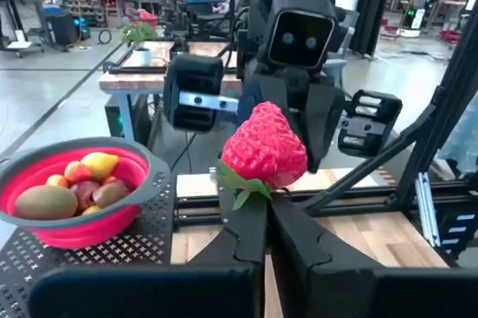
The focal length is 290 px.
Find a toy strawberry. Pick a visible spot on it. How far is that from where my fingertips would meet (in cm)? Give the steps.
Where the fingertips would meet: at (267, 211), depth ≈ 11.0 cm
Toy strawberry: at (264, 147), depth ≈ 10.1 cm
Forward = object depth − fingertip depth = 10.1 − 11.0 = -0.9 cm
Right of the fingertips ≈ -0.2 cm
Down from the fingertips ≈ -2.4 cm
Distance = √(forward² + right² + down²) = √((-0.9)² + (-0.2)² + (-2.4)²) = 2.6 cm
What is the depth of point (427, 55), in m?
5.762
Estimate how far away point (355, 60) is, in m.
5.591
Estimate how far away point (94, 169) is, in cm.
42.1
